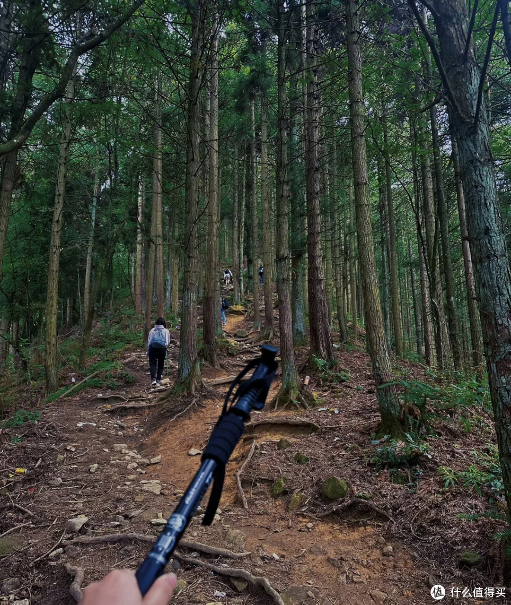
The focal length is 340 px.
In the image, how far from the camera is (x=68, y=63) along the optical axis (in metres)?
4.19

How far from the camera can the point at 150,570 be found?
797 mm

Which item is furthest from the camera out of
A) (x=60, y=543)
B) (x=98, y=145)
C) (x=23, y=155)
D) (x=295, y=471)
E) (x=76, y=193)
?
(x=76, y=193)

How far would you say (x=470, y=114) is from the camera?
261 cm

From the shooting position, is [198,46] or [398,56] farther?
[198,46]

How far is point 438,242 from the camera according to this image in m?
9.18

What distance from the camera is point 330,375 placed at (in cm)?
843

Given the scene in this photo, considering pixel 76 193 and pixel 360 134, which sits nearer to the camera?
pixel 360 134

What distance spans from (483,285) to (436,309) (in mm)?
6575

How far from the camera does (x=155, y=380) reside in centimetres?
985

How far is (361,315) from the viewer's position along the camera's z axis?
29.2 metres

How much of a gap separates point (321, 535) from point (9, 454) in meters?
4.66

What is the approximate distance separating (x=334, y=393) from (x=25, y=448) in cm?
586

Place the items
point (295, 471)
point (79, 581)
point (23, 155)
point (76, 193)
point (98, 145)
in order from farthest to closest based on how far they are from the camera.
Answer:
point (76, 193), point (98, 145), point (23, 155), point (295, 471), point (79, 581)

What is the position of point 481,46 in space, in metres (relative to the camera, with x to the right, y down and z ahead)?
(4.37, -4.96, 6.63)

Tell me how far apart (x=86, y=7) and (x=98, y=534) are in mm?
6311

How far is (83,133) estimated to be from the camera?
472 inches

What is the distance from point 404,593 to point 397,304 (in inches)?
427

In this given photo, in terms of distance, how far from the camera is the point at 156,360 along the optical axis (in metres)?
9.79

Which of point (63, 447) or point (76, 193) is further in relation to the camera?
point (76, 193)

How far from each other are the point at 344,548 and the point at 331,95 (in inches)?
317

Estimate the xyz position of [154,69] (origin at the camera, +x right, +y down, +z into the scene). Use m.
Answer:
(-3.11, -7.19, 10.56)

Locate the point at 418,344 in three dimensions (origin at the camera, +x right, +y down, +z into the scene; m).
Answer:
(10.47, 2.72, 22.03)
